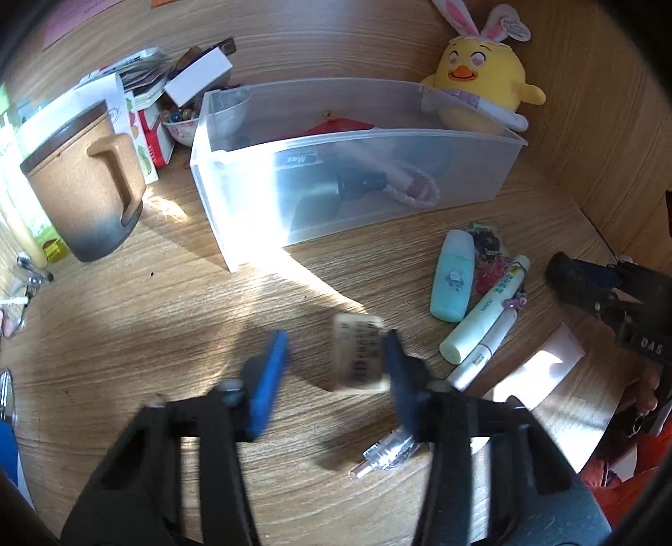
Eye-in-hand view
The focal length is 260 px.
Please tell me the depth of the point at (379, 282) as seen from the camera. (in centimeters)
=> ~15.6 centimeters
What's nearer the camera in this picture, the point at (288, 328) or the point at (220, 428)?
=> The point at (220, 428)
i need the depth for the point at (176, 422)
(in centimeters)
=> ~5.8 centimeters
What's the z-distance of the point at (397, 156) from the camera? (in centimeters)
=> ~13.8 centimeters
Estimate how far from the lens the point at (259, 328) is. (in centimeters)
=> ~13.3 centimeters
How far away does the point at (504, 271) sit from the point where this was shot? (in centimeters)
=> ~14.8 centimeters
If I drew a straight line from the point at (504, 271) to the point at (259, 328), how long would it be? (in centimeters)
=> ~15.8 centimeters
